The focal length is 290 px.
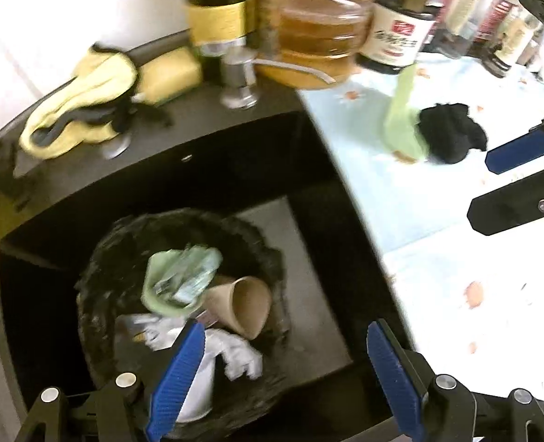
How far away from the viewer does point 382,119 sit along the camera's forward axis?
10.88 inches

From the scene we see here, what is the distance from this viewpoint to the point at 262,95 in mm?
283

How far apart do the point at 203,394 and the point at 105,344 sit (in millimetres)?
138

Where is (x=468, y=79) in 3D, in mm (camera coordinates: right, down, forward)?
(291, -226, 320)

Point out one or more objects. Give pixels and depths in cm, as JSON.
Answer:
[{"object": "green wrapper", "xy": [180, 276], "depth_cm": 31.7}, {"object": "black bag", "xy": [102, 276], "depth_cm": 29.7}, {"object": "green sheet", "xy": [401, 123], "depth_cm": 23.4}, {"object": "yellow cloth", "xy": [79, 100], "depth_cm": 23.1}, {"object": "brown paper cup", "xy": [245, 304], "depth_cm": 32.2}, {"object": "black sink", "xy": [241, 146], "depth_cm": 29.9}]

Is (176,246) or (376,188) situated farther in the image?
(176,246)

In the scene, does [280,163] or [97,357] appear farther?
[280,163]

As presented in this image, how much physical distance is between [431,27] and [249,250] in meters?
0.33

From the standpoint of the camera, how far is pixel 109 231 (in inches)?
11.57

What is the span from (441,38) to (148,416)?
500mm

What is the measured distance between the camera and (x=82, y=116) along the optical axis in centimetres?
23.8

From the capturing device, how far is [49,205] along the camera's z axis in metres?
0.24

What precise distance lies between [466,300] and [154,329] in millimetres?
328

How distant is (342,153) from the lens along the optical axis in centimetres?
25.9

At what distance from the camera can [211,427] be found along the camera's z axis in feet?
0.71

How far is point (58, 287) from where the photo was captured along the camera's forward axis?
0.33 metres

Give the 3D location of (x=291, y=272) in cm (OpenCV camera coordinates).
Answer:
(2.8, 7.3, 40.3)

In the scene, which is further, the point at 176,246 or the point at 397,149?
the point at 176,246
